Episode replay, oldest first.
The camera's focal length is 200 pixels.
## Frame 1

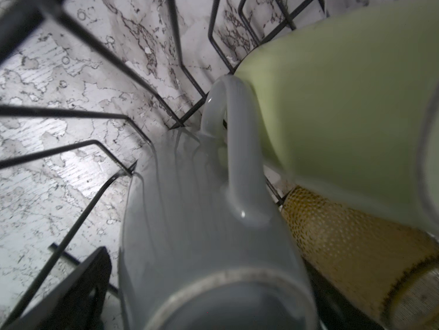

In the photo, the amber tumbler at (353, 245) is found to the right of the gripper.
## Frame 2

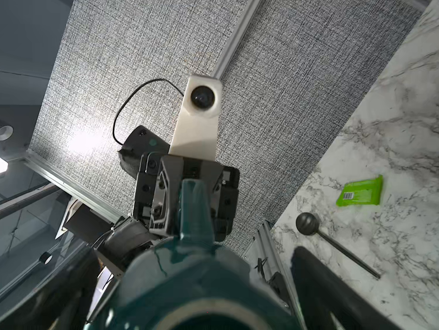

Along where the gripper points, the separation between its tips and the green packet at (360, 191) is 0.231 meters.
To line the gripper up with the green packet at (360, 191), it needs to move 0.320 meters to the right.
